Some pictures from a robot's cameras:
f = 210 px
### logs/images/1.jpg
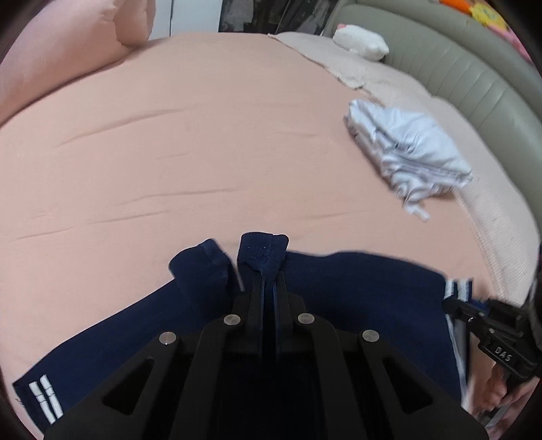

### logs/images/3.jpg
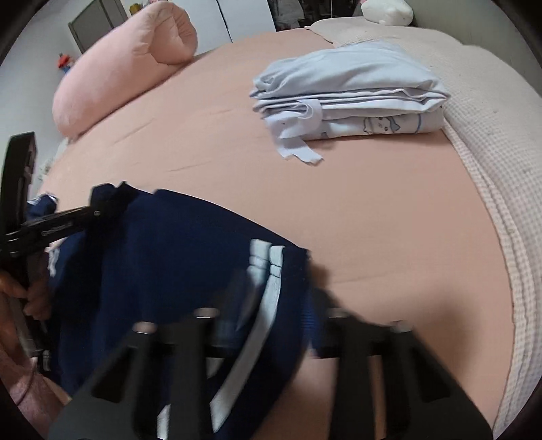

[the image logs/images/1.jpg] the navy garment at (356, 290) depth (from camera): 6 inches
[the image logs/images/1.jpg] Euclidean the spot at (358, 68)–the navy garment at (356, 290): 27 inches
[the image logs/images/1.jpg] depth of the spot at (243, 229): 7 inches
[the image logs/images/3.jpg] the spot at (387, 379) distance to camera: 2 inches
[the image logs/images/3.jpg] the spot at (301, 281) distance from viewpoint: 4 inches
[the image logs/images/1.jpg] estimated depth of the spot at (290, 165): 9 inches
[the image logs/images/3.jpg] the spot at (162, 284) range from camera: 5 inches
